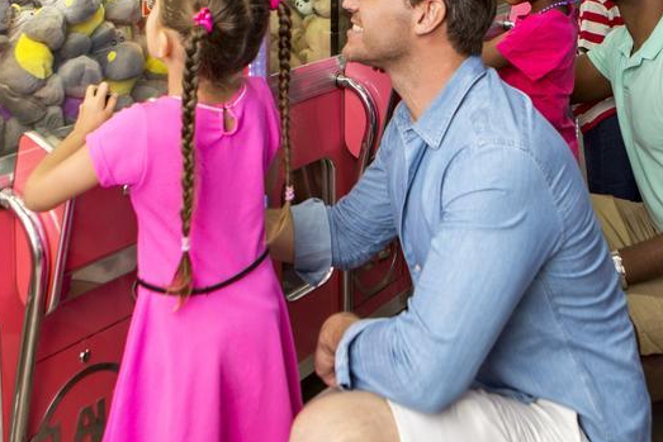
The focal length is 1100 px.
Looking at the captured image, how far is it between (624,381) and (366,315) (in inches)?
50.2

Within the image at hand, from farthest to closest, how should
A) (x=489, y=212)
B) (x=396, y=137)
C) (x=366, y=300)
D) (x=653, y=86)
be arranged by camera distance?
(x=366, y=300), (x=653, y=86), (x=396, y=137), (x=489, y=212)

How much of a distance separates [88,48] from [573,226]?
919mm

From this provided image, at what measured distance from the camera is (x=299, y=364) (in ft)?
8.54

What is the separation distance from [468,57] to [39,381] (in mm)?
873

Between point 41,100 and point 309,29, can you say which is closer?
point 41,100

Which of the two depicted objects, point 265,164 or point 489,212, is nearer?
point 489,212

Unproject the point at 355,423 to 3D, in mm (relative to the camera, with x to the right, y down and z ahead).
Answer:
(33, 272, 1502)

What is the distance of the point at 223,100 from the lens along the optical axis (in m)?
1.66

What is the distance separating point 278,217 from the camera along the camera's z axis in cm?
184

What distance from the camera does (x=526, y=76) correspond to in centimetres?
240

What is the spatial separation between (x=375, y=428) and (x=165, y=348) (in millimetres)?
352

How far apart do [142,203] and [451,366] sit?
0.52 m

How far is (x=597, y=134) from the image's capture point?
3.00 meters

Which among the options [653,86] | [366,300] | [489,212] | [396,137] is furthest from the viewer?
[366,300]

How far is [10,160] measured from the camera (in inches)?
69.0

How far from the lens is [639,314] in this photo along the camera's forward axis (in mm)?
2108

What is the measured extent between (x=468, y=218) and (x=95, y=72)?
0.80m

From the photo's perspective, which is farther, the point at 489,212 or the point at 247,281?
the point at 247,281

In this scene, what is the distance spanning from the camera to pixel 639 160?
2384mm

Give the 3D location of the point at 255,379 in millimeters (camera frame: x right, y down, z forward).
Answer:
(-116, 241, 1711)

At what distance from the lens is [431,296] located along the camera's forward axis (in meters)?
1.44

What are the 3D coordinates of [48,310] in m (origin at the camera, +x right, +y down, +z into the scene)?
(-0.43, 0.14, 1.72)
